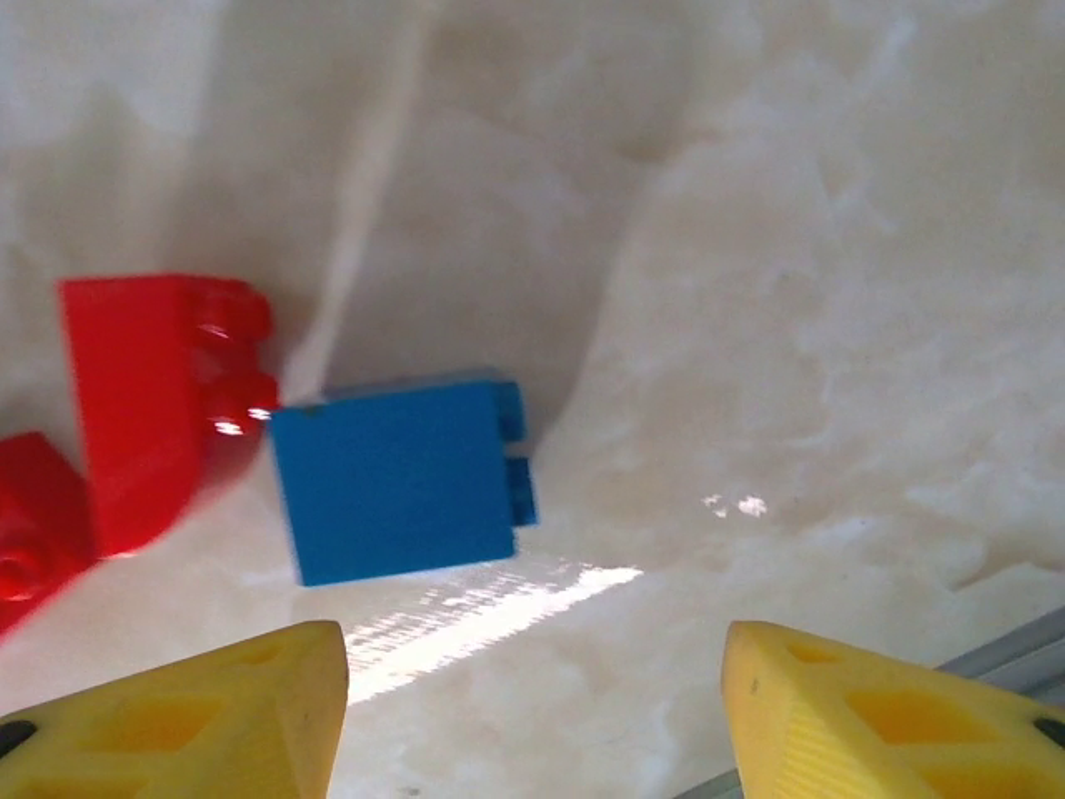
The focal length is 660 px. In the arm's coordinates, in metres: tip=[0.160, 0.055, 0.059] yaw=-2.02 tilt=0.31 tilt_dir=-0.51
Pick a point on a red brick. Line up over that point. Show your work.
Red brick: at (158, 400)
Where the gripper would land: (530, 531)
Offset right in the picture ~ -0.063 m
Offset up in the picture ~ 0.033 m
Picture right, in the arm's axes = (cos(yaw), sin(yaw)) = (cos(-2.02), sin(-2.02)) = (-0.434, -0.901)
Picture up, in the arm's axes = (-sin(yaw), cos(yaw)) = (0.901, -0.434)
Move = offset right * picture right + offset up * picture up = -0.063 * (-0.434, -0.901) + 0.033 * (0.901, -0.434) = (0.057, 0.042) m
Target = tip + move = (0.160, 0.055) + (0.057, 0.042) = (0.217, 0.097) m
Distance to move = sqrt(0.057**2 + 0.042**2) = 0.071 m
Lined up before the move (within 0.02 m)? 0.071 >= 0.02, so no
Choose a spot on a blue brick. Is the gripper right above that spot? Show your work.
Blue brick: at (400, 480)
Where the gripper would land: (530, 531)
Offset right in the picture ~ -0.023 m
Offset up in the picture ~ 0.019 m
Picture right, in the arm's axes = (cos(yaw), sin(yaw)) = (cos(-2.02), sin(-2.02)) = (-0.434, -0.901)
Picture up, in the arm's axes = (-sin(yaw), cos(yaw)) = (0.901, -0.434)
Move = offset right * picture right + offset up * picture up = -0.023 * (-0.434, -0.901) + 0.019 * (0.901, -0.434) = (0.027, 0.012) m
Target = tip + move = (0.160, 0.055) + (0.027, 0.012) = (0.187, 0.067) m
Distance to move = sqrt(0.027**2 + 0.012**2) = 0.030 m
Lined up (within 0.02 m)? 0.030 >= 0.02, so no
